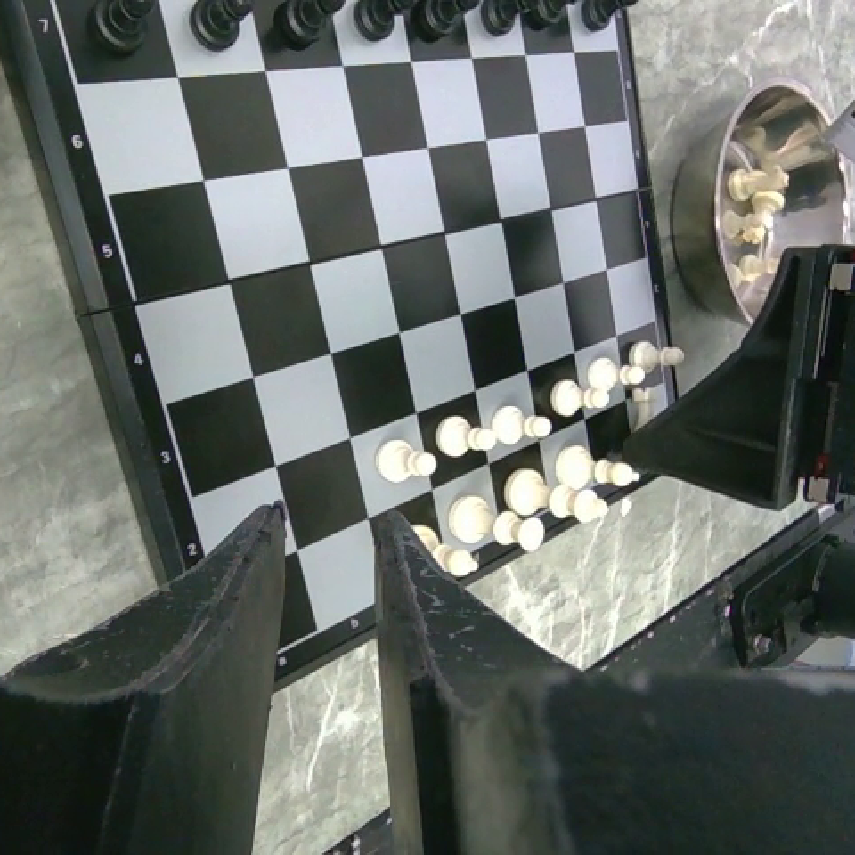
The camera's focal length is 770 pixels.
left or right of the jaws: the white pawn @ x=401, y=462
Right.
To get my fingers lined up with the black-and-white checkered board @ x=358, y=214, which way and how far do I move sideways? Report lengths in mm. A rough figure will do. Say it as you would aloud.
Four millimetres to the right.
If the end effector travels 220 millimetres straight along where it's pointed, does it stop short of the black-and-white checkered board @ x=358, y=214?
No.
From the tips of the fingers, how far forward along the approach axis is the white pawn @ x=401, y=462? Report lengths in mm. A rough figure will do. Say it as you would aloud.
Ninety-six millimetres.
